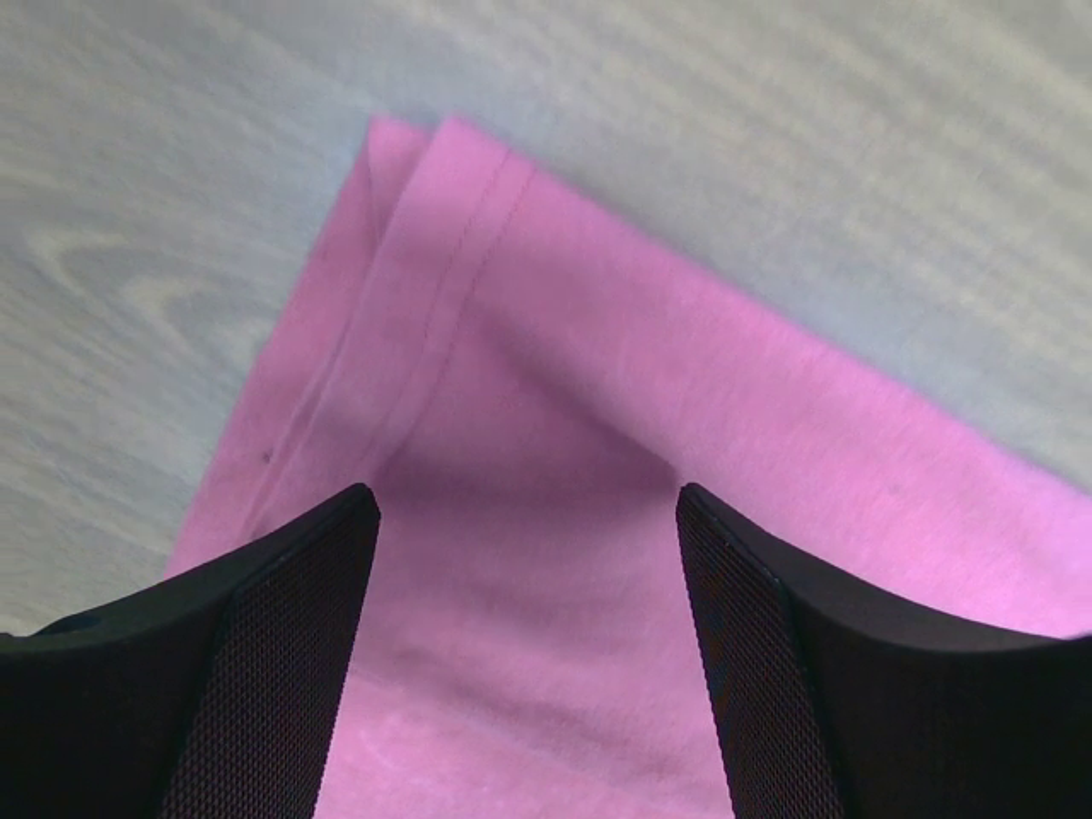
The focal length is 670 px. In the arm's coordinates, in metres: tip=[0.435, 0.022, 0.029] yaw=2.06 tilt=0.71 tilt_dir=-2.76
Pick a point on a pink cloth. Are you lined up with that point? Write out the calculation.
Pink cloth: pixel (487, 354)
Spot straight below the gripper: (522, 477)
Error right in the picture ≈ -0.007 m
Error up in the picture ≈ 0.030 m
Picture right, in the arm's axes = (cos(yaw), sin(yaw)) = (cos(2.06), sin(2.06)) = (-0.470, 0.883)
Picture up, in the arm's axes = (-sin(yaw), cos(yaw)) = (-0.883, -0.470)
Move = error right × picture right + error up × picture up = -0.007 × (-0.470, 0.883) + 0.030 × (-0.883, -0.470) = (-0.023, -0.020) m
Goal = tip + move = (0.435, 0.022) + (-0.023, -0.020) = (0.412, 0.002) m
Length of the move = √((-0.023)² + (-0.020)²) = 0.030 m
Lined up (within 0.02 m)? 0.030 ≥ 0.02, so no
